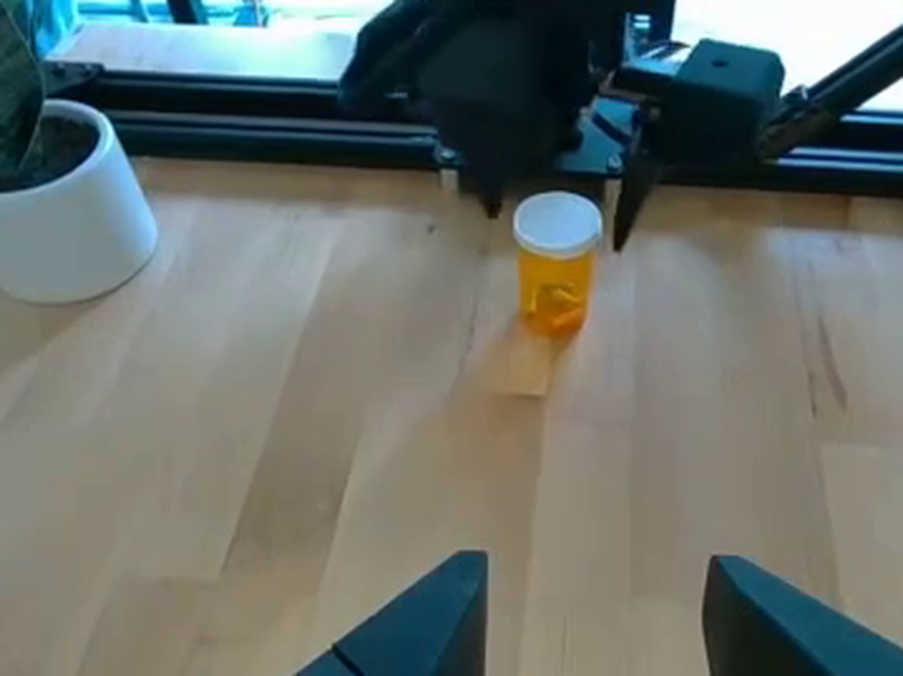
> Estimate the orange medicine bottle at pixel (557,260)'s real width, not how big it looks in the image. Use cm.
It's about 4.0 cm across.
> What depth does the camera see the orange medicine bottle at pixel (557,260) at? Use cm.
I'd say 42.1 cm.
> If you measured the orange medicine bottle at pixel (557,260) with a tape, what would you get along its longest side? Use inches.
About 3.1 in, I think.
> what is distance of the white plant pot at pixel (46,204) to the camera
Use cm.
Its depth is about 43.7 cm.
